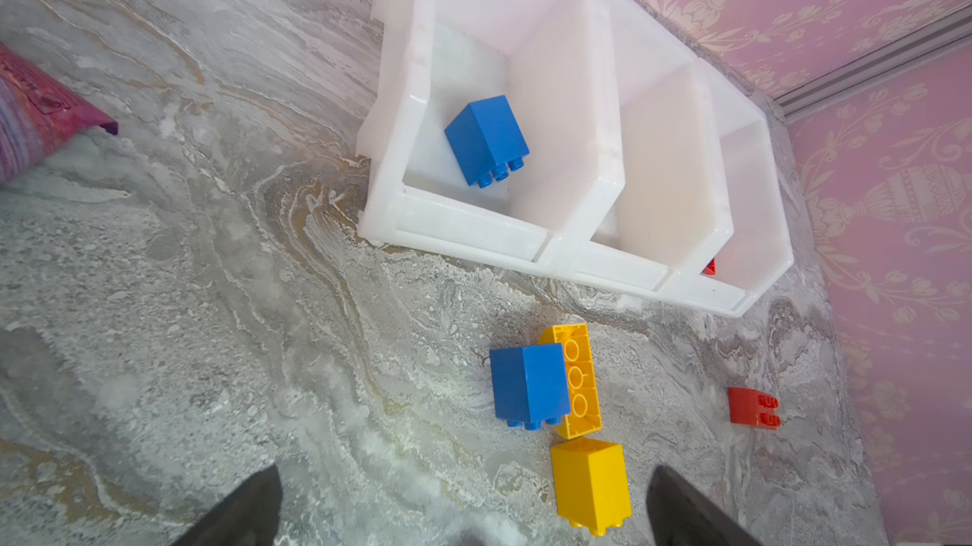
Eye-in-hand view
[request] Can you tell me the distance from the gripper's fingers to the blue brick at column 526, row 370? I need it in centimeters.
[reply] My estimate: 12.0 centimeters.
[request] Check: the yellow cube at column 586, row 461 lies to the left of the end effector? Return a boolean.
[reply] False
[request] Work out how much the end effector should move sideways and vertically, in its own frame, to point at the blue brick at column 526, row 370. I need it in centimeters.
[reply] Move the gripper 3.5 centimeters to the right and 5.2 centimeters down.
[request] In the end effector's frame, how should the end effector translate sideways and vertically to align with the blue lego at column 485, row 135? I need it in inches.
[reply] The in-plane displacement from the gripper axis to the blue lego at column 485, row 135 amounts to 0.5 inches to the right and 2.1 inches up.
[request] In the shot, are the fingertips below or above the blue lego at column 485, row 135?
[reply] In the shot, the fingertips are below the blue lego at column 485, row 135.
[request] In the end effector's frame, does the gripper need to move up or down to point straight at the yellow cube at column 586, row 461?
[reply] It's down.
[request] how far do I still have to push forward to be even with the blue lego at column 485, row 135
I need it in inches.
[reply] About 6.8 inches along the axis.
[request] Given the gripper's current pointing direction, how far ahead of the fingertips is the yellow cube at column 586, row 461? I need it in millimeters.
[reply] Estimated 89 millimeters.
